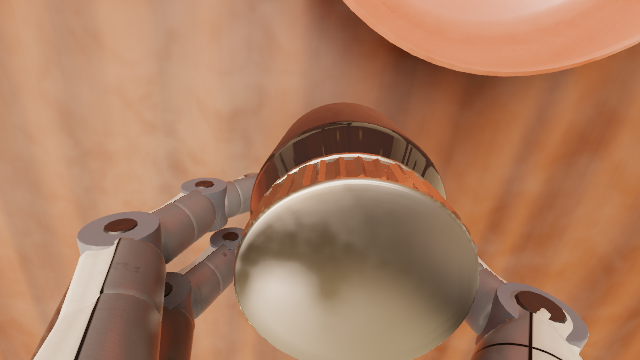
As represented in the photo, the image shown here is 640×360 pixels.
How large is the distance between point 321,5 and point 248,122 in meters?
0.083

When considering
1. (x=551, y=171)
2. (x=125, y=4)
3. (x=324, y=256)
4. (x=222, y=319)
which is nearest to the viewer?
(x=324, y=256)

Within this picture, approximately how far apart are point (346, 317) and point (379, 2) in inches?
5.45

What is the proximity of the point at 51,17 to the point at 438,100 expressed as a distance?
24.0cm

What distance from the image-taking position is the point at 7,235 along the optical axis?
215 mm

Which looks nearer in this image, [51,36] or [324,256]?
[324,256]

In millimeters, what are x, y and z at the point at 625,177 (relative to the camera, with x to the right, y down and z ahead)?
(215, -2, 189)

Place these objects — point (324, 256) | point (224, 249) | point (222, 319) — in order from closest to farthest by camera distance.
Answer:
point (324, 256), point (224, 249), point (222, 319)

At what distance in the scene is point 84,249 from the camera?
0.063 m

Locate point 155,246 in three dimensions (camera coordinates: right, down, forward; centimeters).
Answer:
(-4.3, 1.8, 7.1)

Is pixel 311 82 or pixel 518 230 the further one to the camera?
pixel 518 230

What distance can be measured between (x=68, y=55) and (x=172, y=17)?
0.072m

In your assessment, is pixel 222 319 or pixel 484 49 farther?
pixel 222 319

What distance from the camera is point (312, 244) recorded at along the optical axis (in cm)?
6.0

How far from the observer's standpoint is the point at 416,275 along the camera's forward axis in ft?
0.205

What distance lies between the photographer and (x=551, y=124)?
0.582 ft

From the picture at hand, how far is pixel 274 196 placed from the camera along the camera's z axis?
6.4 centimetres

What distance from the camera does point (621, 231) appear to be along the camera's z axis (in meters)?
0.205

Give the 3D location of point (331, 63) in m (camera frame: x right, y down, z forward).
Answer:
(0.007, -0.072, 0.166)

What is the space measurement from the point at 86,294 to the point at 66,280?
255 mm

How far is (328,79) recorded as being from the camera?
0.170 meters

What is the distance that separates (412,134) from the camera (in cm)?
18.1

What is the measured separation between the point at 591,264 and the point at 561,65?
0.189 metres
